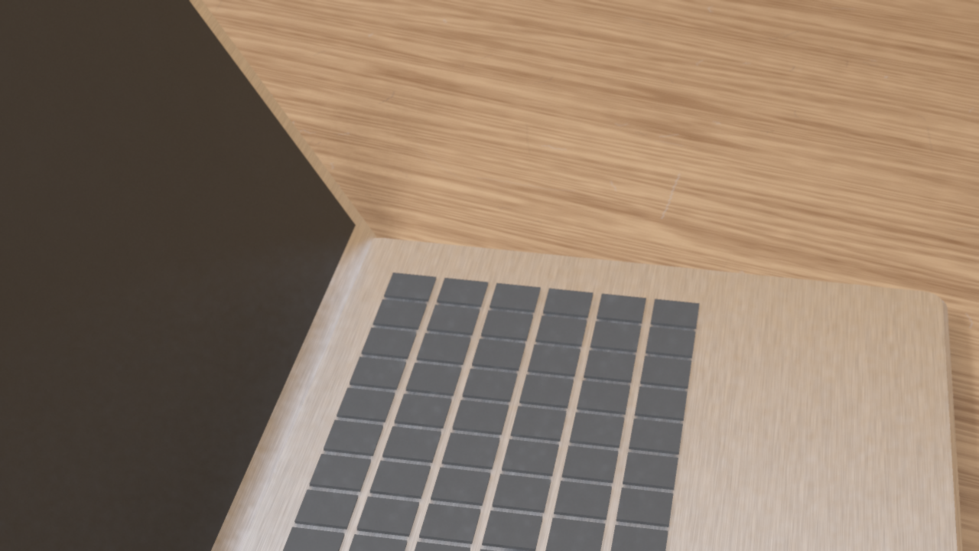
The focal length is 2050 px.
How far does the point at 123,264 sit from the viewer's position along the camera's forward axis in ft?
2.014

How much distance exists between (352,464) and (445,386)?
53 mm

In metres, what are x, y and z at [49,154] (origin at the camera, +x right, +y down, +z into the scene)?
(-0.130, -0.036, 0.605)

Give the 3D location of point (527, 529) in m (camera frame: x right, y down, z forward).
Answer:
(0.011, 0.076, 0.613)

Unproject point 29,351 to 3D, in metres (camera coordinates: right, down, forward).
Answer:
(-0.125, 0.021, 0.557)

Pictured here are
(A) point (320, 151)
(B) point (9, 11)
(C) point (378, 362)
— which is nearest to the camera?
(B) point (9, 11)

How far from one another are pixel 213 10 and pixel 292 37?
0.162 ft

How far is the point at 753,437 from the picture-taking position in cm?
65.9

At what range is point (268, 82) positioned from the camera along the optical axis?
906mm

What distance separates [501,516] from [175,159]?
0.524 ft

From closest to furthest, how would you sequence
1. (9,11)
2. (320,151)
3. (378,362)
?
(9,11) → (378,362) → (320,151)

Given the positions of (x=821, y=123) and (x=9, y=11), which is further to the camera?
(x=821, y=123)

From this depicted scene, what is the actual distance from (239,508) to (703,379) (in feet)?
0.551

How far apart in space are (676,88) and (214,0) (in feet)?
0.763

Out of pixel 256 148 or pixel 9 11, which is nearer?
pixel 9 11

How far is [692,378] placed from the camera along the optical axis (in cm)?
68.7

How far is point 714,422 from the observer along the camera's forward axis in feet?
2.184

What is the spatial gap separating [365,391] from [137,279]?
95 millimetres

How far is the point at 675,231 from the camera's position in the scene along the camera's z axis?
31.42 inches

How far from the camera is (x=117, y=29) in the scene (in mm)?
669

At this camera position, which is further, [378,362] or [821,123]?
[821,123]

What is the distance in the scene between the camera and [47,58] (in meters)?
0.626

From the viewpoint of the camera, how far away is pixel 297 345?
682 millimetres
